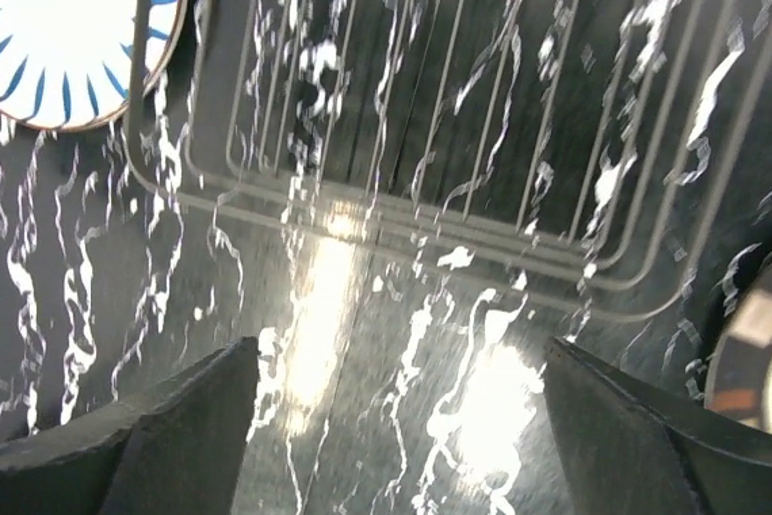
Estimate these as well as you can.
Question: How far should the end effector advance along its axis to be level with the striped plate at x=49, y=10?
Answer: 29.7 centimeters.

Question: does the gripper's pointing line pass within 4 centimeters of the dish rack at x=397, y=212
Return a boolean.
Answer: False

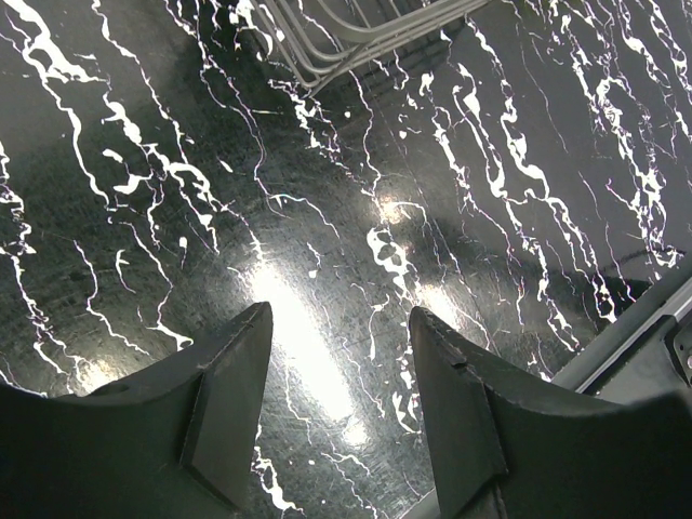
Question: How far should the end effector advance along its axis to be level with the dish rack at x=322, y=38?
Answer: 25.7 centimeters.

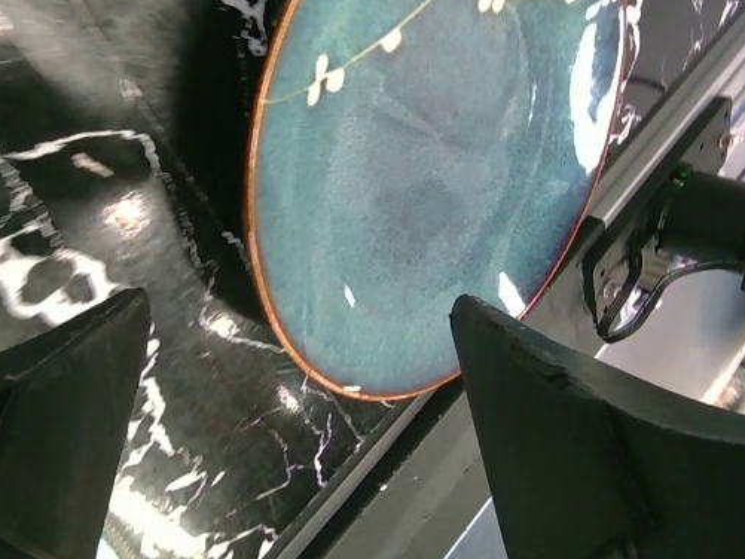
Question: How far should the end effector advance along its axis to be level with the teal plate at x=436, y=106?
Answer: 10.8 centimeters.

